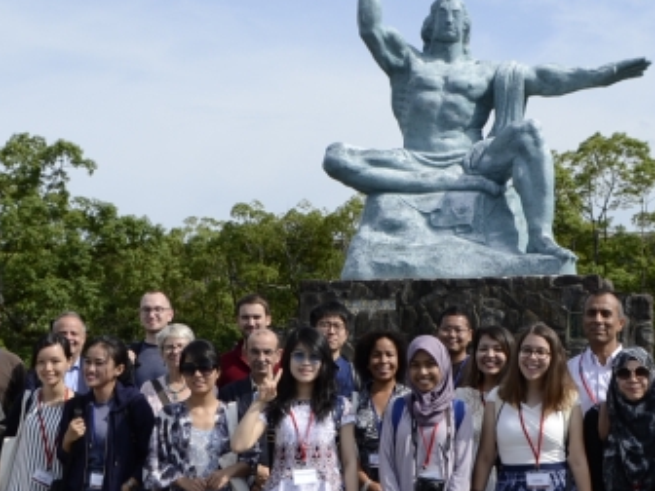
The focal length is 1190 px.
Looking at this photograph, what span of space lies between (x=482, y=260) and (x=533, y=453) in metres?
6.43

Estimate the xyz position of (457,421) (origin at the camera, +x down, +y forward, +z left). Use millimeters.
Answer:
(665, 4483, -488)

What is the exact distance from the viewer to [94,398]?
486 cm

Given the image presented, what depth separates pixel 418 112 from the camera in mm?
11705

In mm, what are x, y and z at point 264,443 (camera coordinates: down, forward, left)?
(769, 4609, 246)

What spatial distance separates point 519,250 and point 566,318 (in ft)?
3.05

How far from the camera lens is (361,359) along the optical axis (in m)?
5.10

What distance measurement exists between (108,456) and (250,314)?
110 centimetres

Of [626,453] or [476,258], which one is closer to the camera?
[626,453]

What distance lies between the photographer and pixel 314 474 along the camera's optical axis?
4504 mm

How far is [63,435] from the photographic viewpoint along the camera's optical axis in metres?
4.84

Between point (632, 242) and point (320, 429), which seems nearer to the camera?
point (320, 429)

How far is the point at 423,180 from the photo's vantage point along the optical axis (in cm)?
1133

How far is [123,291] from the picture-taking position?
27898 millimetres

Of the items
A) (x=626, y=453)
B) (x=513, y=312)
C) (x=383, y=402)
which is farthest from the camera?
(x=513, y=312)

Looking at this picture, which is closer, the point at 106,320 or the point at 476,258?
the point at 476,258

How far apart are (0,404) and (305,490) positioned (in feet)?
5.46

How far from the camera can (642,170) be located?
29.4 meters

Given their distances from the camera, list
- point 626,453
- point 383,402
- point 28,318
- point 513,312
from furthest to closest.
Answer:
point 28,318, point 513,312, point 383,402, point 626,453

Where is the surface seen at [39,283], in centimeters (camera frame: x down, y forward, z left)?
(85, 2652, 642)

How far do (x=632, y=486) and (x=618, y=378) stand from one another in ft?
1.26

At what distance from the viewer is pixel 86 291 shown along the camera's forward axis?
27.0m

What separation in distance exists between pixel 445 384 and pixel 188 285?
1010 inches
